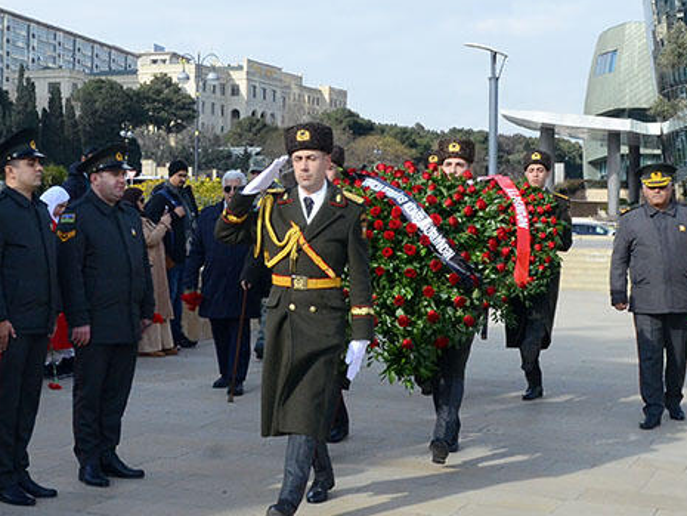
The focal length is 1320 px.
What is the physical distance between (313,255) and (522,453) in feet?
10.1

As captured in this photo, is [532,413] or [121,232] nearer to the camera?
[121,232]

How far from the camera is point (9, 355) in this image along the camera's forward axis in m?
7.07

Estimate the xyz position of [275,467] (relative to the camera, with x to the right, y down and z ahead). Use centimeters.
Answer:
(-43, 133, 843)

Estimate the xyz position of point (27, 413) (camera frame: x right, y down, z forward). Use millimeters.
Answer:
(-1749, 861, 7223)

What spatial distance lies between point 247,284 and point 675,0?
72019 millimetres

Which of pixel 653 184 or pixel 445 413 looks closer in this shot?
pixel 445 413

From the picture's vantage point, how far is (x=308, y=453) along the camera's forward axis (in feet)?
22.5

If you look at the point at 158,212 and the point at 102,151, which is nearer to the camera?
the point at 102,151

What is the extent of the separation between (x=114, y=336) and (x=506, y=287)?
8.56ft

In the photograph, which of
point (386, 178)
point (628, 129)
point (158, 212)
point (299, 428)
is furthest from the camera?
point (628, 129)

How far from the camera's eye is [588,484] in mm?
8244

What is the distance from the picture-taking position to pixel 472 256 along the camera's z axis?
8519 mm

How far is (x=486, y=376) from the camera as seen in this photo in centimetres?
1341

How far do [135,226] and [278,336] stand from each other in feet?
4.66

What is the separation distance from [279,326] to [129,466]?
1.93 metres

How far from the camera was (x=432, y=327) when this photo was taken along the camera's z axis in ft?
26.8

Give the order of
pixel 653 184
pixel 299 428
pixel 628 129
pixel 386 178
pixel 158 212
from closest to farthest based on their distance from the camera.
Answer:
pixel 299 428 → pixel 386 178 → pixel 653 184 → pixel 158 212 → pixel 628 129

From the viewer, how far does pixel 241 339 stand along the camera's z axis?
1117 cm

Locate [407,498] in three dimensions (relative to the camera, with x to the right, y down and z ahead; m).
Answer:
(0.36, 1.38, 7.68)

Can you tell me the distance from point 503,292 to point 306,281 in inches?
82.5

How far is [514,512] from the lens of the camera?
7404mm

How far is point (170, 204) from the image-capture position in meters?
13.5
